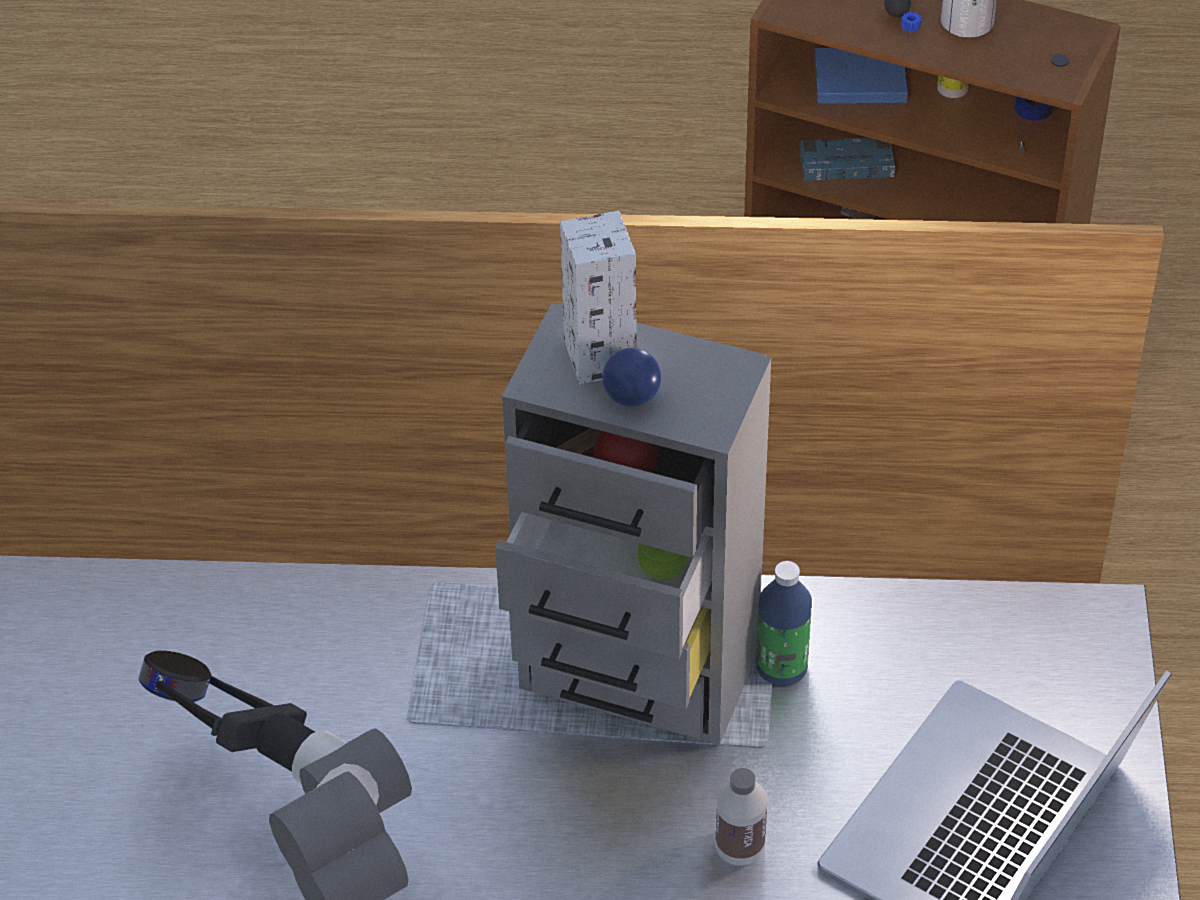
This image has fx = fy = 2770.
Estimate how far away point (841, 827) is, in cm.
340.7
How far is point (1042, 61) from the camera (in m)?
4.11
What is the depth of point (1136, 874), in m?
3.35
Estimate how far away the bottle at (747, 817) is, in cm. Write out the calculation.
Physical size ≈ 6.0 cm
Opposite edges: (716, 817), (766, 817)
Size in the image = 766 − 716 = 50 px
Distance from the camera = focal length × physical size ÷ size in the image = 2770 × 6.0 ÷ 50 = 332.4 cm
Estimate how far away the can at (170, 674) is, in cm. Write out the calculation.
Physical size ≈ 8.2 cm
Opposite edges: (142, 666), (207, 686)
Size in the image = √((207 − 142)² + (686 − 666)²) = 68 px
Distance from the camera = focal length × physical size ÷ size in the image = 2770 × 8.2 ÷ 68 = 334.0 cm
